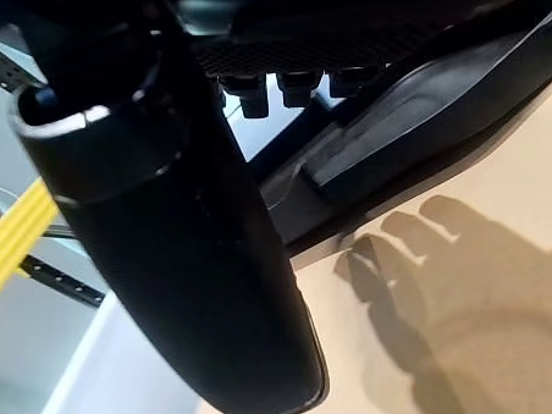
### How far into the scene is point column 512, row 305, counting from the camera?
Around 124 mm.

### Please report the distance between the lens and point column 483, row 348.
Around 124 mm.

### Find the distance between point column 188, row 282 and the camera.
Around 52 mm.

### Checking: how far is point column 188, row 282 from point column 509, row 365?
Around 111 mm.

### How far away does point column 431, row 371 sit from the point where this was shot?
Around 133 mm.

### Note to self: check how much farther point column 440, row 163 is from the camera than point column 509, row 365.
Around 74 mm.

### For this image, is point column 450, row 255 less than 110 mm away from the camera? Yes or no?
No.

